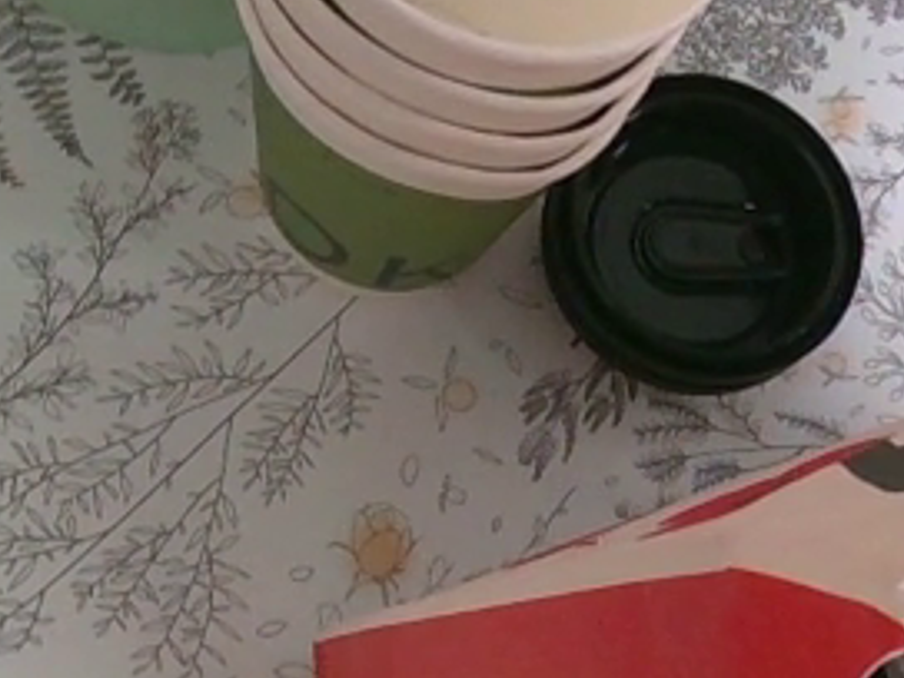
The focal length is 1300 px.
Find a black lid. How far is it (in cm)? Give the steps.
Pixel: (699, 250)
Edge pixels: (601, 355), (816, 133)
Size in pixels = √((816 - 601)² + (355 - 133)²) = 309 px
Real size ≈ 9.1 cm
Distance from the camera = focal length × real size / size in pixels = 1300 × 9.1 / 309 = 38.3 cm
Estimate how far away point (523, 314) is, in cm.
37.2
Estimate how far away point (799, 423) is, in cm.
39.4
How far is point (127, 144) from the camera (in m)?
0.34
